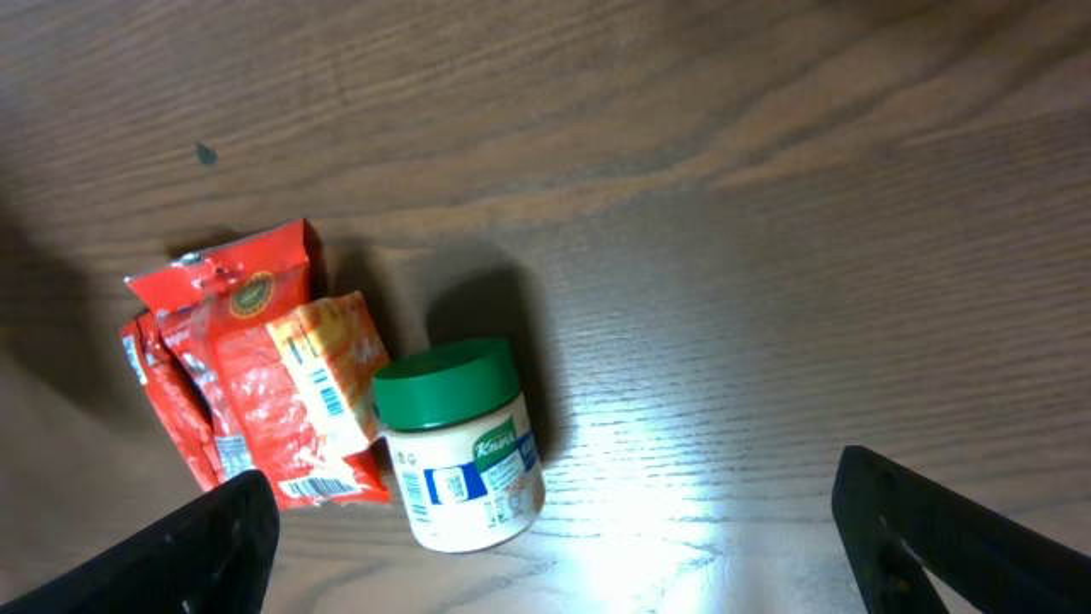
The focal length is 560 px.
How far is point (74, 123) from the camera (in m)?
0.335
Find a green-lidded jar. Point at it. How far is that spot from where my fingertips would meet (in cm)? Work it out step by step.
Where the fingertips would meet: pixel (539, 508), depth ~ 9.5 cm
Green-lidded jar: pixel (449, 391), depth ~ 23.2 cm
Ahead = object depth - fingertip depth = 23.2 - 9.5 = 13.7 cm
Right of the fingertips ~ -3.8 cm
Down from the fingertips ~ 0.1 cm
Distance = sqrt(ahead**2 + right**2 + down**2) = sqrt(13.7**2 + (-3.8)**2 + 0.1**2) = 14.2 cm
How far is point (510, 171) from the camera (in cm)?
26.8
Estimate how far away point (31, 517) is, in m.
0.425
